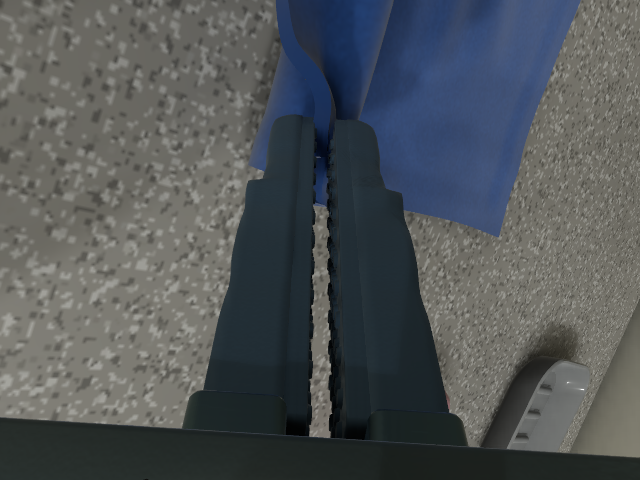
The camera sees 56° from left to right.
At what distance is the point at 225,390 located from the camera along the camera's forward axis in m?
0.080

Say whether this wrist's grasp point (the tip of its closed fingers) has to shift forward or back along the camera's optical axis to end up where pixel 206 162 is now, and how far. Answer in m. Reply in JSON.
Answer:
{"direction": "forward", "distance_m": 0.048}

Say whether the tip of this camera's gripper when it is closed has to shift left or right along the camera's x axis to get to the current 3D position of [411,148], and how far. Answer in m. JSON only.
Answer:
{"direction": "right", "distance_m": 0.041}

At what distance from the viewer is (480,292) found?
1.196 feet

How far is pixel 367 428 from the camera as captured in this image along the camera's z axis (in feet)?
0.259

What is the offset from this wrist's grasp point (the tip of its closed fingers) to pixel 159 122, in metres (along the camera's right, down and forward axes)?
(-0.053, -0.013, 0.032)

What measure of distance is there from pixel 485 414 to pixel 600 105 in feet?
0.721

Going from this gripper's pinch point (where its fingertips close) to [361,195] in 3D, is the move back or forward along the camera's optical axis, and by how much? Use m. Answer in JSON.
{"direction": "back", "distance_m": 0.040}

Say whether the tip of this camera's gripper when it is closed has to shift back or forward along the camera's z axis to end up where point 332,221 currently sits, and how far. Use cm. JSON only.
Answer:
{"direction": "back", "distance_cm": 3.1}

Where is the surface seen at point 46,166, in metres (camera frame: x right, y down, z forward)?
(-0.081, -0.022, 0.180)

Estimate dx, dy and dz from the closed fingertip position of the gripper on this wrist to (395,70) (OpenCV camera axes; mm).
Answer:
(31, -45, 86)

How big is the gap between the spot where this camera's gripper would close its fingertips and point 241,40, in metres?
0.065

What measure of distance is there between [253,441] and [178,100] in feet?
0.518

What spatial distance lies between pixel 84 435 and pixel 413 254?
2.64 inches

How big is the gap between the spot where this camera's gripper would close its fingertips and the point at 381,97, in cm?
9.6

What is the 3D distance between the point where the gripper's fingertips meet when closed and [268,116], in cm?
4.4

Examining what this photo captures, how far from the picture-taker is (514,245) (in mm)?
371

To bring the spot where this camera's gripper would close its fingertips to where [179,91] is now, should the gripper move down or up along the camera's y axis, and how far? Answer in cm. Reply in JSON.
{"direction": "up", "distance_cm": 2.3}

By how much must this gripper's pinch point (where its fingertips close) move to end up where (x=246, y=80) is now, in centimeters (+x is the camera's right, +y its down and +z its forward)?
(-2.6, -3.0, 4.7)

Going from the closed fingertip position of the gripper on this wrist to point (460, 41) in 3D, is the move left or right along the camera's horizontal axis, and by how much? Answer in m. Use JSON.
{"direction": "right", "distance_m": 0.062}
